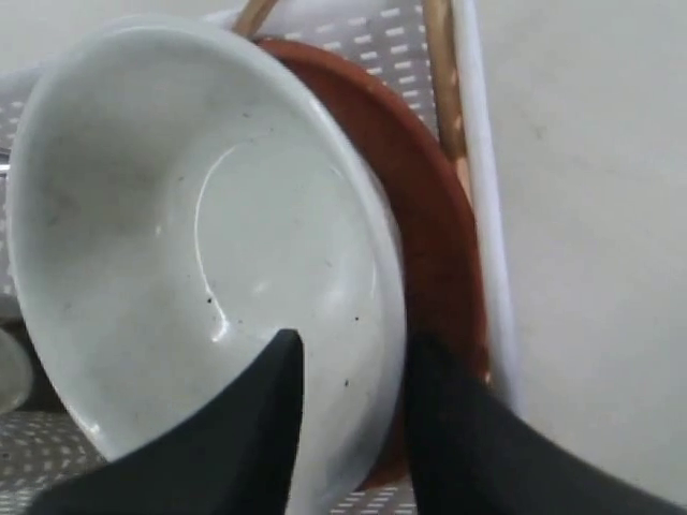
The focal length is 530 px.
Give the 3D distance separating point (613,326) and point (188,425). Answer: ~15.0 centimetres
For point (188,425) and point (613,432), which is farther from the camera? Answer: I think point (613,432).
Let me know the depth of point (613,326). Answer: Somewhere near 17.6 centimetres.
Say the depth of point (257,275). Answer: It's roughly 17.9 centimetres from the lens.
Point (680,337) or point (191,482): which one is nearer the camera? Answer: It's point (191,482).
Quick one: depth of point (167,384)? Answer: 17.1 centimetres from the camera.
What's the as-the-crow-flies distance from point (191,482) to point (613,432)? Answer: About 15.3 centimetres.
